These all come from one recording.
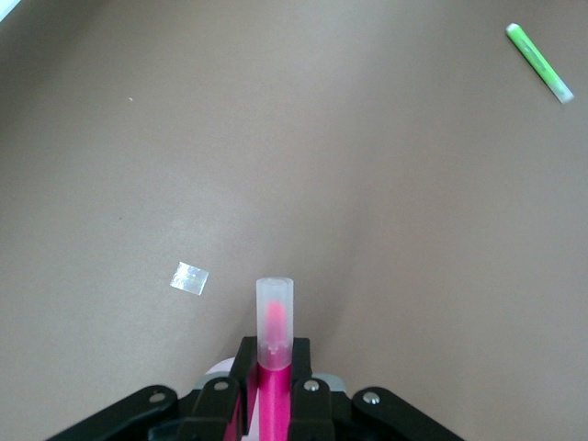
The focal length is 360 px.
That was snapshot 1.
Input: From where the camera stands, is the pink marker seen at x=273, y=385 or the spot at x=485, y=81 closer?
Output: Between the pink marker seen at x=273, y=385 and the spot at x=485, y=81, the one that comes first in depth is the pink marker seen at x=273, y=385.
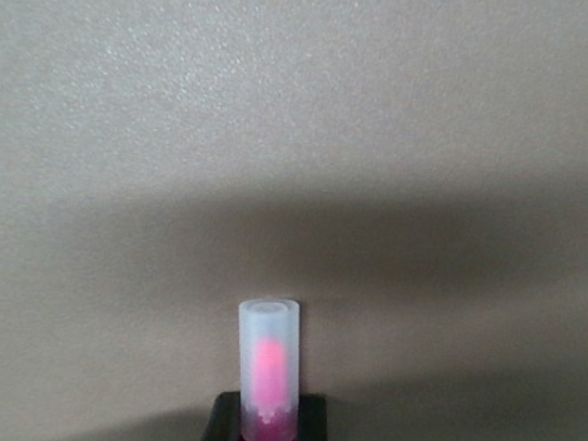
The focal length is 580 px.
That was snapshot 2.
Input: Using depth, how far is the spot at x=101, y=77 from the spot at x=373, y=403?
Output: A straight line from the spot at x=101, y=77 to the spot at x=373, y=403 would be 10.8 cm long.
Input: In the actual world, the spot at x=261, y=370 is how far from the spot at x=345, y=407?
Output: distance from the spot at x=261, y=370 to the spot at x=345, y=407 is roughly 2.9 cm
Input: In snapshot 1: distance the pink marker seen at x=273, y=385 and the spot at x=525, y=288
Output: A straight line from the pink marker seen at x=273, y=385 to the spot at x=525, y=288 would be 40.2 cm long.
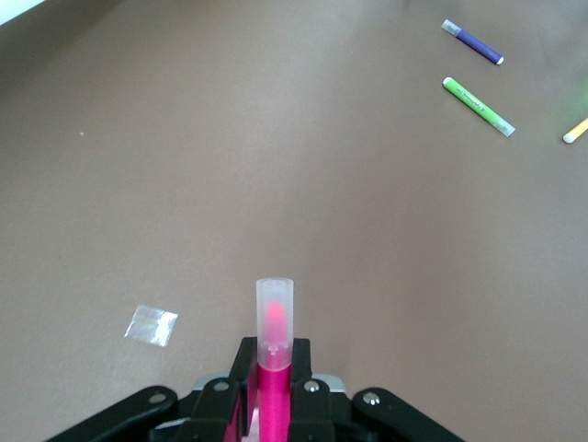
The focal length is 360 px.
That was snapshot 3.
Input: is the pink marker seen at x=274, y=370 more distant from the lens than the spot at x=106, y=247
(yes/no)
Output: No.
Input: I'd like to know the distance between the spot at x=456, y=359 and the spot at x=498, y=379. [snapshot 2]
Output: Taking depth into account, the spot at x=456, y=359 and the spot at x=498, y=379 are 1.2 cm apart.
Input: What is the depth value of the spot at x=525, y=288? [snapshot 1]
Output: The camera depth at the spot at x=525, y=288 is 42.3 cm.
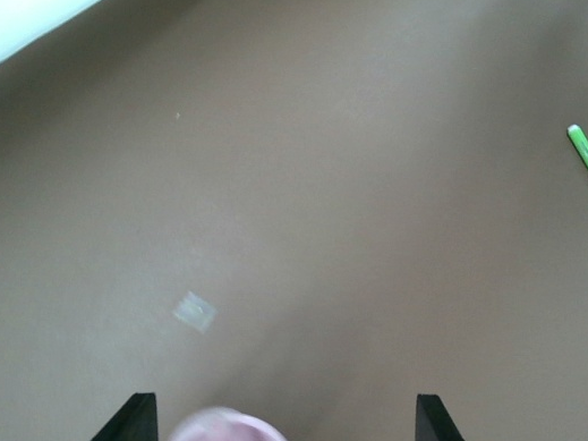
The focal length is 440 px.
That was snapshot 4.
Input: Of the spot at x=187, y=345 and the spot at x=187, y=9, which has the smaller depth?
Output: Comparing how far the spot at x=187, y=345 and the spot at x=187, y=9 are from the camera, the nearer is the spot at x=187, y=345.
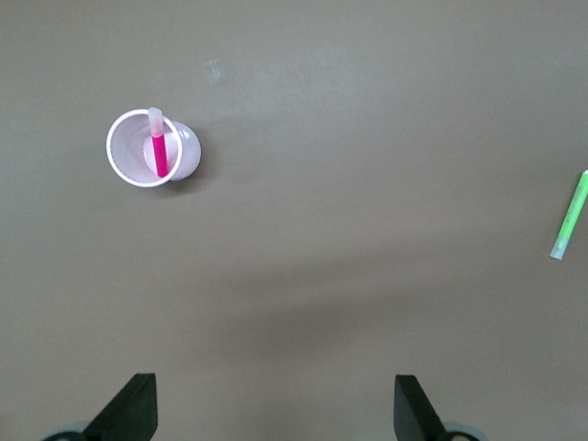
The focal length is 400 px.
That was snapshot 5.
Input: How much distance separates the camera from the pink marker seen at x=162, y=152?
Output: The camera depth at the pink marker seen at x=162, y=152 is 51.8 cm.
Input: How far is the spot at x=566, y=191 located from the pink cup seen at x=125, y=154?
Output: Straight-line distance, the spot at x=566, y=191 to the pink cup seen at x=125, y=154: 60.6 cm.
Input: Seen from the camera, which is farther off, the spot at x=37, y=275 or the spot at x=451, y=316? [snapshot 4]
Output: Of the pair the spot at x=37, y=275 and the spot at x=451, y=316, the one farther out is the spot at x=451, y=316.
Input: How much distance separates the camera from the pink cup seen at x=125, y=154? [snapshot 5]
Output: The range from the camera to the pink cup seen at x=125, y=154 is 52.1 cm.
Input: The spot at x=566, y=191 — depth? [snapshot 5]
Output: In camera coordinates, the spot at x=566, y=191 has a depth of 56.1 cm.
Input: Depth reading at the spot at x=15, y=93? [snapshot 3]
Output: The spot at x=15, y=93 lies at roughly 32.9 cm from the camera.
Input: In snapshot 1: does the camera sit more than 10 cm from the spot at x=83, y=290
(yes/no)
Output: Yes.
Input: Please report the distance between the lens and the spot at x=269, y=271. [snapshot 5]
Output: Along the camera's viewing axis, the spot at x=269, y=271 is 59.7 cm out.
